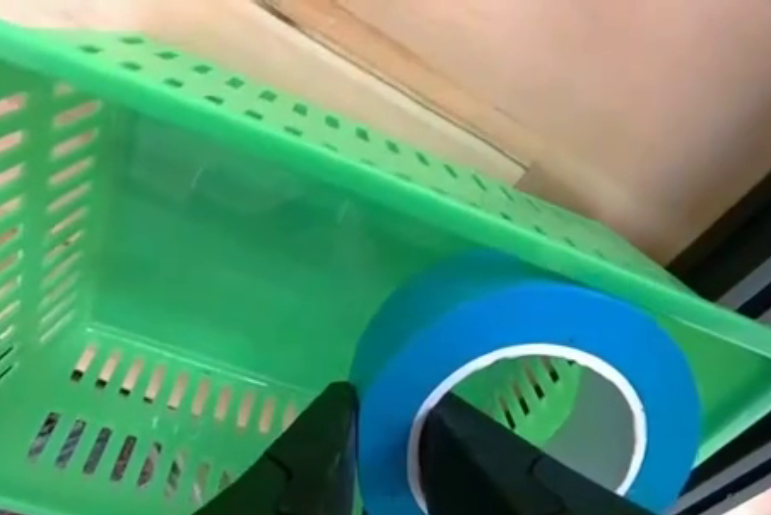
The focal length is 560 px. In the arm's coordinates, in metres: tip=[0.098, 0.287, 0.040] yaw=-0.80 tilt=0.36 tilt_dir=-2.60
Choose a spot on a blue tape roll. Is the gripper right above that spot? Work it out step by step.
Blue tape roll: at (486, 305)
Going straight down, the gripper lands at: (389, 404)
Gap right in the picture ≈ 0.013 m
Gap up in the picture ≈ 0.029 m
Picture right, in the arm's axes = (cos(yaw), sin(yaw)) = (cos(-0.80), sin(-0.80)) = (0.697, -0.717)
Picture up, in the arm's axes = (-sin(yaw), cos(yaw)) = (0.717, 0.697)
Move = gap right * picture right + gap up * picture up = 0.013 * (0.697, -0.717) + 0.029 * (0.717, 0.697) = (0.030, 0.011) m
New position = tip + move = (0.098, 0.287) + (0.030, 0.011) = (0.128, 0.298) m
Distance to move = sqrt(0.030^2 + 0.011^2) = 0.032 m
Lined up (within 0.02 m)? 0.032 >= 0.02, so no
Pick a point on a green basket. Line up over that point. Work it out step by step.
Green basket: at (163, 230)
Going straight down, the gripper lands at: (389, 404)
Gap right in the picture ≈ -0.060 m
Gap up in the picture ≈ 0.007 m
Picture right, in the arm's axes = (cos(yaw), sin(yaw)) = (cos(-0.80), sin(-0.80)) = (0.697, -0.717)
Picture up, in the arm's axes = (-sin(yaw), cos(yaw)) = (0.717, 0.697)
Move = gap right * picture right + gap up * picture up = -0.060 * (0.697, -0.717) + 0.007 * (0.717, 0.697) = (-0.037, 0.048) m
New position = tip + move = (0.098, 0.287) + (-0.037, 0.048) = (0.061, 0.335) m
Distance to move = sqrt((-0.037)^2 + 0.048^2) = 0.061 m
Lined up to begin with (within 0.02 m)? 0.061 >= 0.02, so no
